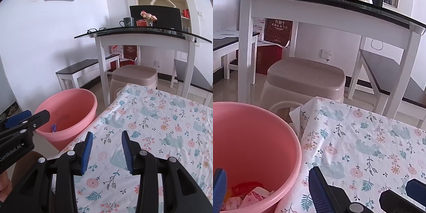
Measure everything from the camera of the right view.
Question: What's nearer the camera in this picture, point 399,184 or point 291,40?
Answer: point 399,184

Question: Looking at this photo, what's the depth of point 381,19, in m?
Answer: 0.583

Question: How far away from the viewer does point 346,178 sit, in m?
Answer: 0.285

Question: Depth estimate for point 339,22, please. Measure in m.
Answer: 0.606

Question: am i right that point 297,132 is further from camera than point 255,90
Answer: No

Question: What distance is there between point 346,178 and point 399,184, in m?
Answer: 0.106

